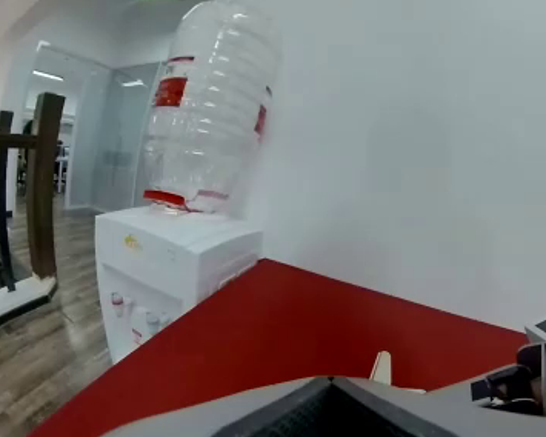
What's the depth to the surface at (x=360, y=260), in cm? approximately 58.3 cm
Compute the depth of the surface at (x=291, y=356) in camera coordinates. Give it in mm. approximately 287 mm
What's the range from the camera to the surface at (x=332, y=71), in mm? approximately 576 mm
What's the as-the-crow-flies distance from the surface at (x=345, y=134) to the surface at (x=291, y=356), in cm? approximately 52.7 cm
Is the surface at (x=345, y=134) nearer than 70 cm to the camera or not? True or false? true
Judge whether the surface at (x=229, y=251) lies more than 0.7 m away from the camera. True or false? false
